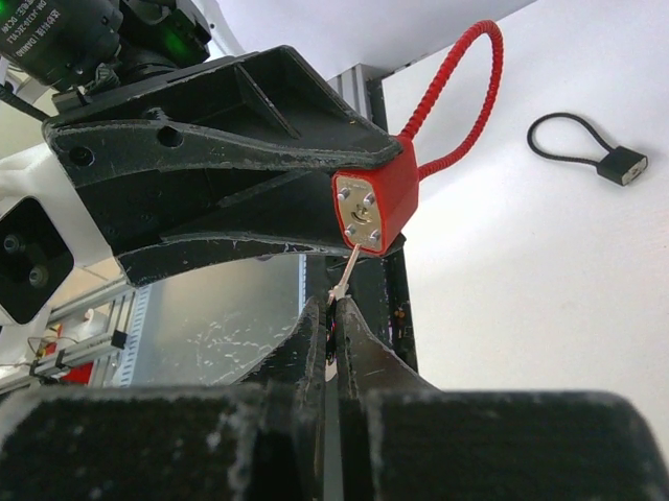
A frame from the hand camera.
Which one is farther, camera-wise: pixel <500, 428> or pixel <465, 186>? pixel <465, 186>
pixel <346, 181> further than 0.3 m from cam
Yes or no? No.
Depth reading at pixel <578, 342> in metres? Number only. 0.410
